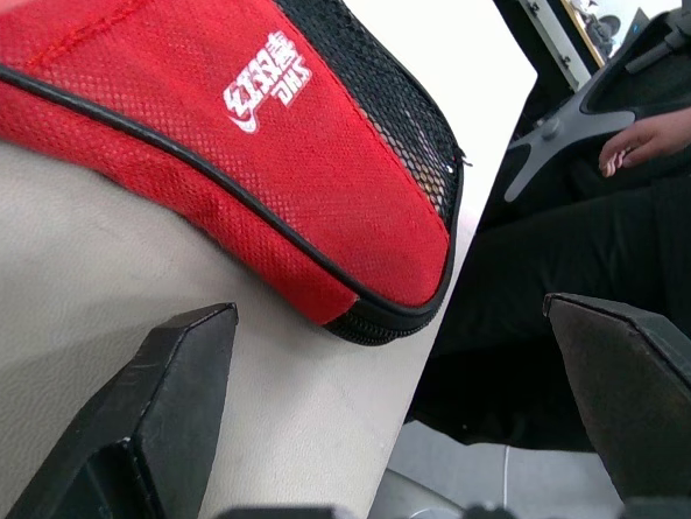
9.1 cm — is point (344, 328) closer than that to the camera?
No
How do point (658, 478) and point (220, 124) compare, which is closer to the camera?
Going with point (658, 478).
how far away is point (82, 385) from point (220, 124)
~6.4 cm
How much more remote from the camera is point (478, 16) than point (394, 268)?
Depth difference is 23.1 cm.
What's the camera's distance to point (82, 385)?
Maybe 8.9 cm.
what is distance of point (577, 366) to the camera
9.2 cm from the camera.
